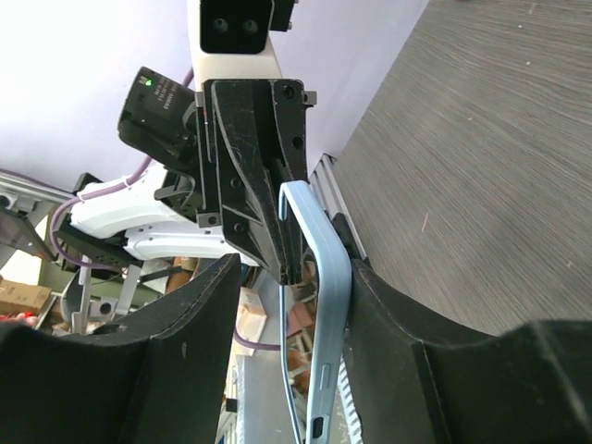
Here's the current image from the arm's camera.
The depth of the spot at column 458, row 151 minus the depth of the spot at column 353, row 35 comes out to -23.5 centimeters.
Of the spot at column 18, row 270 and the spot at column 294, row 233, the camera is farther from the spot at column 18, row 270.
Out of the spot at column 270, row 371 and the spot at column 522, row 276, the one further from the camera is the spot at column 270, row 371.
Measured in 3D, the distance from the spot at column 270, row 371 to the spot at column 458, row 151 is 51.5 centimeters.
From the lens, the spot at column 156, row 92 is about 27.4 centimeters away.
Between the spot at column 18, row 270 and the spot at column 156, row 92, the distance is 465.0 centimeters.
